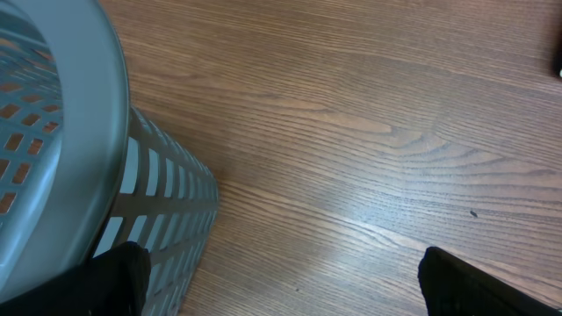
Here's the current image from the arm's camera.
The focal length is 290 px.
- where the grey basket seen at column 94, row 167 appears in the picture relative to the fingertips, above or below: Above.
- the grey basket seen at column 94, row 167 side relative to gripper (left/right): Left.
